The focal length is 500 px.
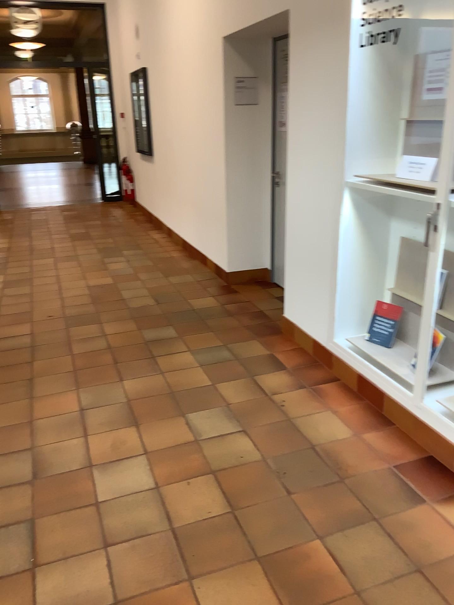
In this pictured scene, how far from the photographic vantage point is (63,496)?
211cm

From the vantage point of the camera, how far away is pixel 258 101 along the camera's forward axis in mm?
4250

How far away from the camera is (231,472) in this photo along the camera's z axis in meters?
2.24

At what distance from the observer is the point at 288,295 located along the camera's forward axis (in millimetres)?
3617

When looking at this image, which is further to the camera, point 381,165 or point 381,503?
point 381,165

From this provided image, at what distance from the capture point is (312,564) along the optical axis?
1.77 meters

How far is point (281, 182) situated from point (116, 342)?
210 cm

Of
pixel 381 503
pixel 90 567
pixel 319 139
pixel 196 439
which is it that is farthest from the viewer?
pixel 319 139

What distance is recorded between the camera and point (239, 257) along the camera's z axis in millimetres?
4734

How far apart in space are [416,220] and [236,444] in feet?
5.25

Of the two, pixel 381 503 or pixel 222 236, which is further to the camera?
pixel 222 236

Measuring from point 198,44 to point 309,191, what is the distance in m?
2.62

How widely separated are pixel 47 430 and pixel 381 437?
1.67 m

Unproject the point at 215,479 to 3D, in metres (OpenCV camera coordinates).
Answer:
(-0.05, 0.80, 2.19)

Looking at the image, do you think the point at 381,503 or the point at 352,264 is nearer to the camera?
the point at 381,503

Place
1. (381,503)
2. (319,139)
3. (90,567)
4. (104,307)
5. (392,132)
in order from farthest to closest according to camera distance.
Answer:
(104,307) > (319,139) > (392,132) > (381,503) > (90,567)

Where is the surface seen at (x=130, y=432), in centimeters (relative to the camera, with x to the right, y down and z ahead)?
(-48, 69, 253)

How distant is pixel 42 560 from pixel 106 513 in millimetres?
284

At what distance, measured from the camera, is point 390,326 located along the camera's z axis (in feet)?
9.47

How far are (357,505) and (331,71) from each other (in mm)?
2227

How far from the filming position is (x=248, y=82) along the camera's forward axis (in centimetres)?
422

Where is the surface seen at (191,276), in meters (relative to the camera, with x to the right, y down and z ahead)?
(-0.34, -0.19, 4.98)

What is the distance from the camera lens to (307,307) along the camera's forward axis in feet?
11.2
